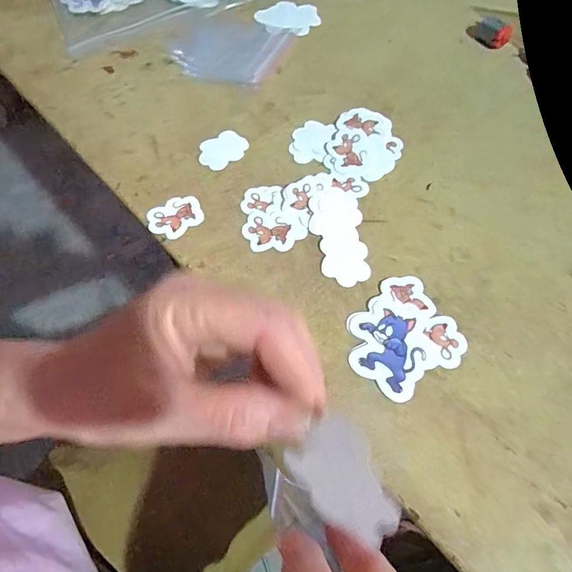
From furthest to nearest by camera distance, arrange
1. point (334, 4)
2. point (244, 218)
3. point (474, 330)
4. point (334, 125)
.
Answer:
point (334, 4) > point (334, 125) > point (244, 218) > point (474, 330)

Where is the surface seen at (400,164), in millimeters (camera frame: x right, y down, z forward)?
(92, -98, 342)

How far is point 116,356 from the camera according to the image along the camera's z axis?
171 mm

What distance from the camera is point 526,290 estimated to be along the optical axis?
0.290 meters

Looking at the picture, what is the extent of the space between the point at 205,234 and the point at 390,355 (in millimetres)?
159

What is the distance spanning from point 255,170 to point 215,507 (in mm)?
273

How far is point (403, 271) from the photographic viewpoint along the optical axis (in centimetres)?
30.1

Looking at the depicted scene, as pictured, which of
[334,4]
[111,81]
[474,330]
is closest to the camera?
[474,330]

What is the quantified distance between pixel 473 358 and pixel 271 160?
21.3cm

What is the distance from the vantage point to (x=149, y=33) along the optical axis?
0.416 metres

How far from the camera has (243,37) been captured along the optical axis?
0.413 m

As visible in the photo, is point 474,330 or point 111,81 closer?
point 474,330

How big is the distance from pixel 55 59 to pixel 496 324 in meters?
0.457

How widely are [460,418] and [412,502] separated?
0.056m

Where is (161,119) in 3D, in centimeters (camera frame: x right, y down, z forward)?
(-10.8, -14.5, 37.1)

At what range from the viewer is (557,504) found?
235mm

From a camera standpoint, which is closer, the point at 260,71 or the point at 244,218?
the point at 244,218

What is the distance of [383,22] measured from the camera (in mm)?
428

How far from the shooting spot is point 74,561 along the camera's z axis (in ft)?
0.894

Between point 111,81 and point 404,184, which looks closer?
point 404,184

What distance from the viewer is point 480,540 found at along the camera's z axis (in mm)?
228

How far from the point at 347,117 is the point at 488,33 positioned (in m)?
0.168

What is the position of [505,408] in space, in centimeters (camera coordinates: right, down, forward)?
(13.2, 7.4, 25.7)
